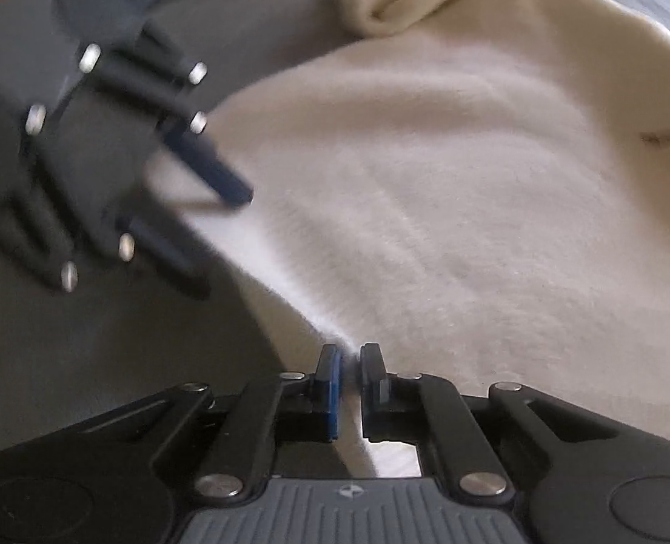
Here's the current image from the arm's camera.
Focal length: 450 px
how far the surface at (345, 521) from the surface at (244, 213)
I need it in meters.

0.209 meters

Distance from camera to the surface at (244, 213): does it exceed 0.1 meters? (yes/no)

Yes

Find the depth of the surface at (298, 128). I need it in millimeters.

275 millimeters

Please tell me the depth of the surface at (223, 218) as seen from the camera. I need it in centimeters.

24.0 centimeters

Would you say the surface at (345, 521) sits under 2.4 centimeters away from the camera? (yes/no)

No

